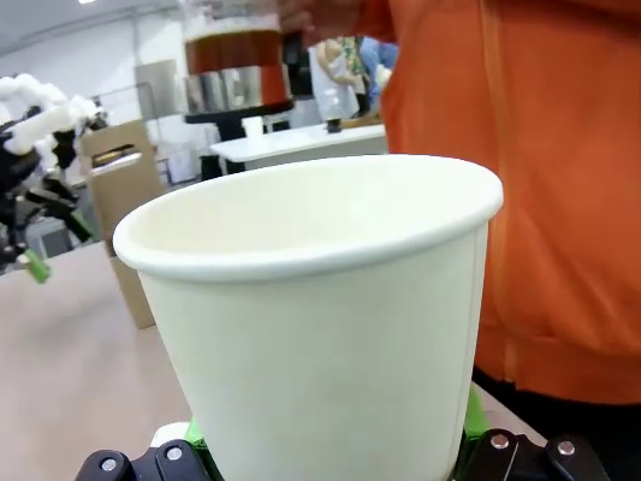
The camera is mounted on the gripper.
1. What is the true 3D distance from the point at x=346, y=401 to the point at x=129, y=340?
43.8 cm.
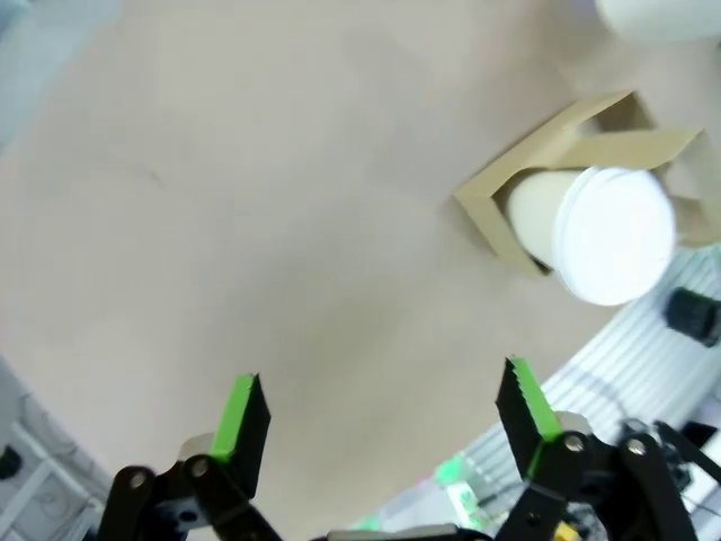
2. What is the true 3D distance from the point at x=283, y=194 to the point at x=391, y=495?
36.4 cm.
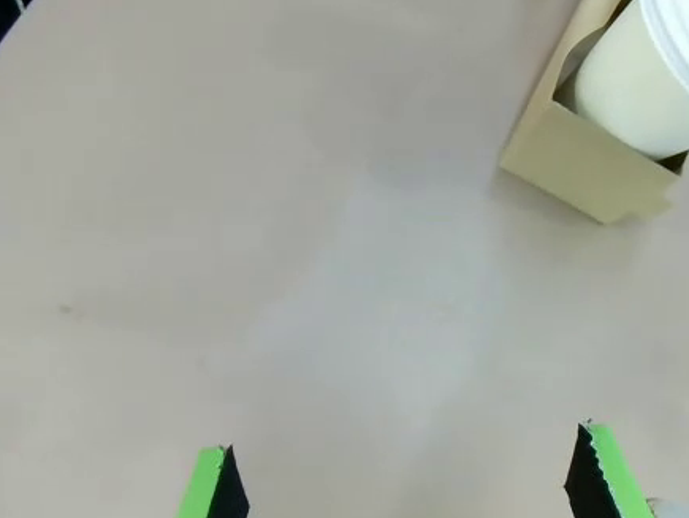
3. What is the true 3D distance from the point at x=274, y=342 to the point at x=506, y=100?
22.2 cm.
